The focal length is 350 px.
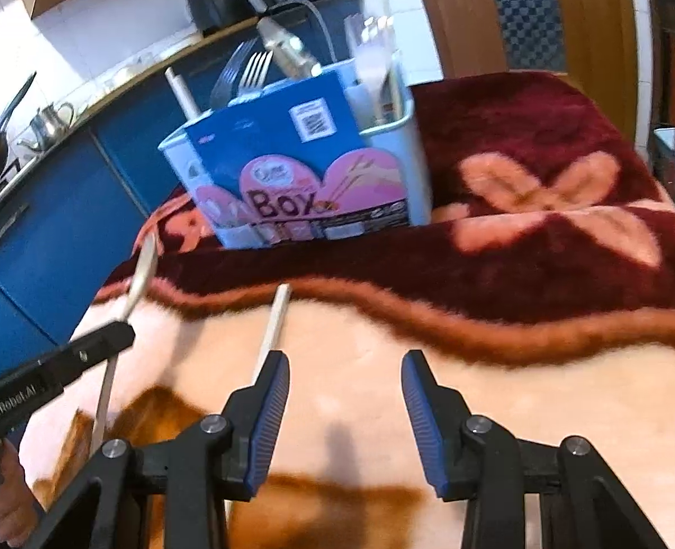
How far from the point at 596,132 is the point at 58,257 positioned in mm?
916

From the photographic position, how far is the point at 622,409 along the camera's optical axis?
0.104m

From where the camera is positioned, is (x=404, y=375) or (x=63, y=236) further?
(x=63, y=236)

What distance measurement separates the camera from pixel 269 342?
198 millimetres

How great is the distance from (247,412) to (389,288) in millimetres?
132

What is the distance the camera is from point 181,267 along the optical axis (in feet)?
1.006

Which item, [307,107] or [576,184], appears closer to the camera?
[307,107]

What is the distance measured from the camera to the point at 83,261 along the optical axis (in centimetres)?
62.2

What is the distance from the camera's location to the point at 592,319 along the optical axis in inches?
5.44

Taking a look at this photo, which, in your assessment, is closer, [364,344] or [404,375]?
[404,375]

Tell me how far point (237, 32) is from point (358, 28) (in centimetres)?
85.2

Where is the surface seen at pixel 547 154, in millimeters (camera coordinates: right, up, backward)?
(175, 100, -238)

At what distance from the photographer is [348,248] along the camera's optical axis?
24.1 centimetres

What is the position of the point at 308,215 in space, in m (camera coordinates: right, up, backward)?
(-0.020, 0.041, -0.239)

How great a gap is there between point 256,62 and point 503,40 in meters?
1.288

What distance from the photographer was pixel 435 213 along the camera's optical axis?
0.260 m

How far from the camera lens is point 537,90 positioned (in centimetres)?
32.2
